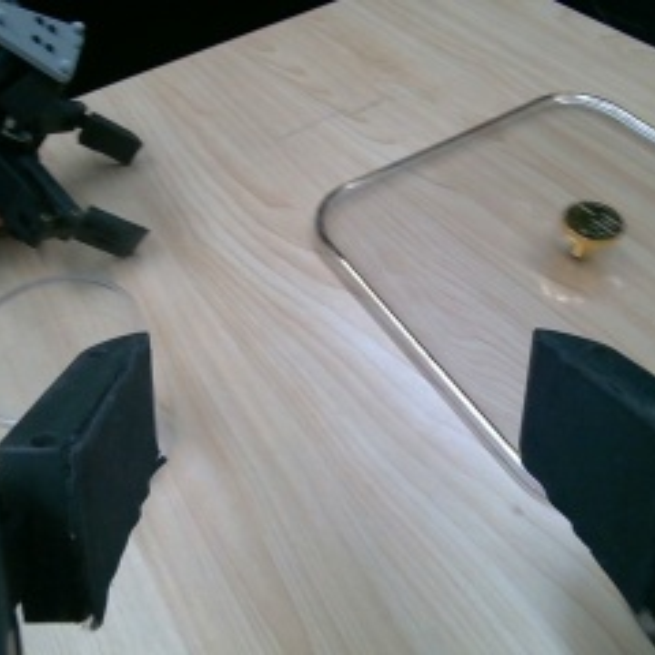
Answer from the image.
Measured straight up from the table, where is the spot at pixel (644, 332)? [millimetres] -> ~0 mm
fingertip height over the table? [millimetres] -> ~171 mm
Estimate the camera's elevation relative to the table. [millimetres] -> ~265 mm
